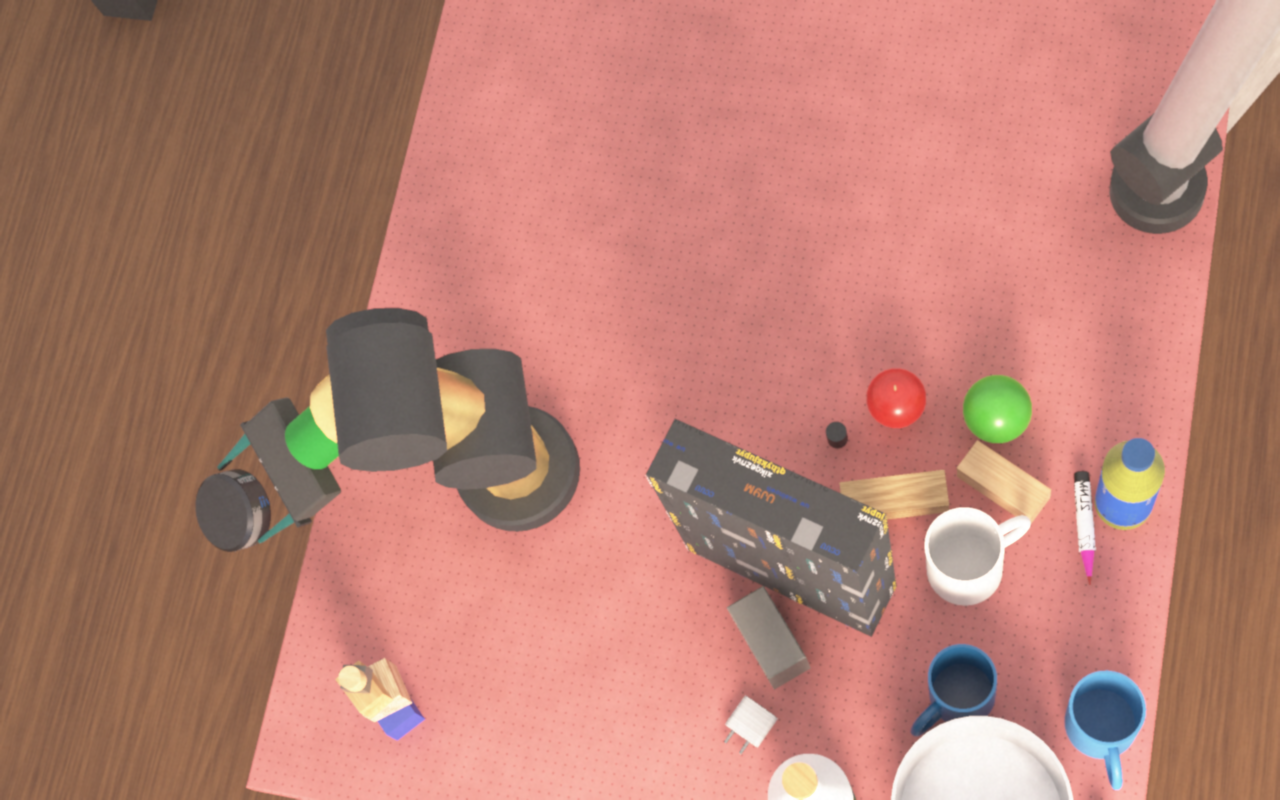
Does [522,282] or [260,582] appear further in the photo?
[260,582]

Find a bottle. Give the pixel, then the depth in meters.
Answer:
(1129, 484), 1.835 meters

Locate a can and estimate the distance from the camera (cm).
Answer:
(232,510), 202.1 cm

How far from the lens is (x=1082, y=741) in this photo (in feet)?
6.050

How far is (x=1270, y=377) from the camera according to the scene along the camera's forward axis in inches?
115.67

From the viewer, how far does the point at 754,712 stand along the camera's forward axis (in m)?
1.952

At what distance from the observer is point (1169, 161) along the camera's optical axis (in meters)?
1.922

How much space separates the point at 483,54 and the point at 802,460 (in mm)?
631

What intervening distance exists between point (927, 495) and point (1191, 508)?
3.488 feet

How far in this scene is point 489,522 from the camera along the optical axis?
6.717 ft

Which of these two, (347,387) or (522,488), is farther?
(522,488)

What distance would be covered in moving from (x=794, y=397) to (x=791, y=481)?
0.346 m

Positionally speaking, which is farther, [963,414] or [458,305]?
[458,305]

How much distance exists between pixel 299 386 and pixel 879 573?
5.228ft

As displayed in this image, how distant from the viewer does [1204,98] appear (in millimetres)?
1754

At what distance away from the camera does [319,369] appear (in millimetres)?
3197

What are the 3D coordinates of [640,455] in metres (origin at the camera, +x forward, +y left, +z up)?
(2.072, -0.001, -0.060)

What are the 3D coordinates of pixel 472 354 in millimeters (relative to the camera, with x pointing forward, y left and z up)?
(1876, 164, 45)

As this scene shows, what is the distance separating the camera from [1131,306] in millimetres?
2037
